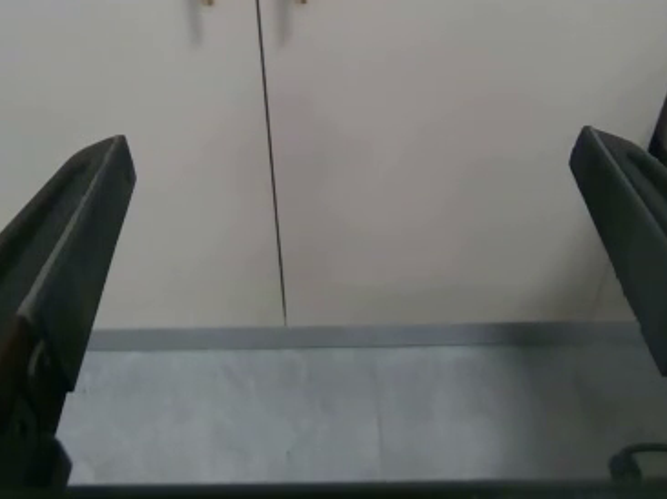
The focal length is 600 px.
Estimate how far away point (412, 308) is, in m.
0.731
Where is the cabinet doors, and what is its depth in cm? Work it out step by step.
Pixel: (460, 62)
Edges: (268, 83), (666, 83)
Apparent size = 666 - 268 = 398 px
Real size ≈ 36.6 cm
Distance from the camera = focal length * real size / apparent size = 600 * 36.6 / 398 = 55.2 cm
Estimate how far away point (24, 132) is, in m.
0.576
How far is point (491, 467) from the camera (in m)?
0.706
